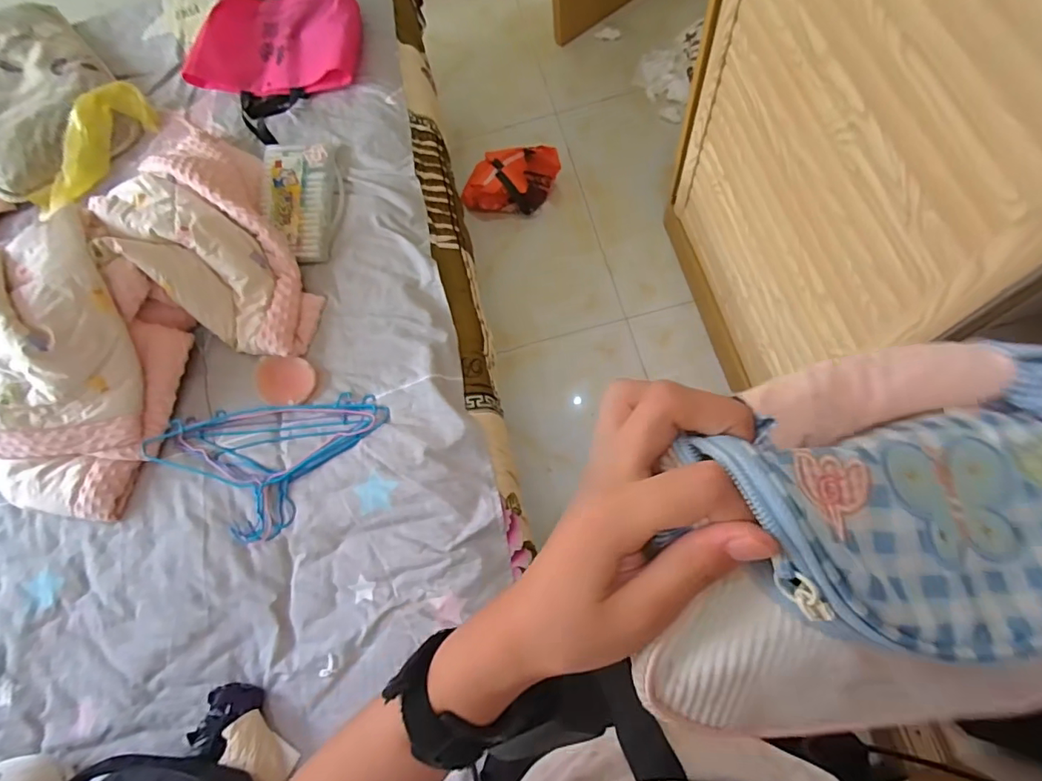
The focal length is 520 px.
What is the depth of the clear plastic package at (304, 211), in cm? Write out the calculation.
Opposite edges: (301, 145), (314, 263)
Real span ≈ 24.5 cm
Apparent span = √((314 - 301)² + (263 - 145)²) = 119 px
Distance from the camera = focal length · real span / apparent span = 520 · 24.5 / 119 = 107.1 cm
